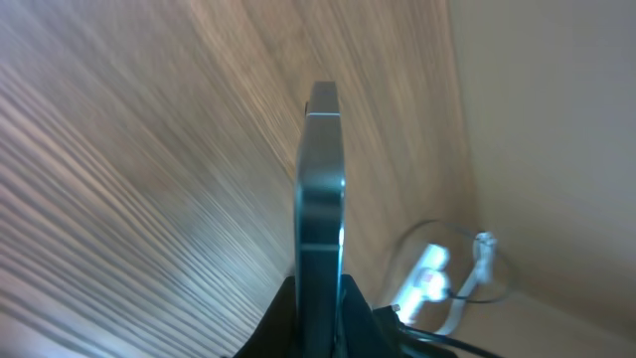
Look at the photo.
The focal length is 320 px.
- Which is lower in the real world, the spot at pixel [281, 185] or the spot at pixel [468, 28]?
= spot at pixel [281, 185]
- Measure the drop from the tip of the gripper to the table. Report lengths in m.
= 0.222
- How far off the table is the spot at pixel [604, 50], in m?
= 0.204
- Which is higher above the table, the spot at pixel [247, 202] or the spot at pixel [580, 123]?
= spot at pixel [580, 123]
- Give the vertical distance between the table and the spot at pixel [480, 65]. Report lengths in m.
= 0.042
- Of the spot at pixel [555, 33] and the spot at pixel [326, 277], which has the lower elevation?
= spot at pixel [555, 33]
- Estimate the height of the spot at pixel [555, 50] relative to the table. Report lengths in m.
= 0.150
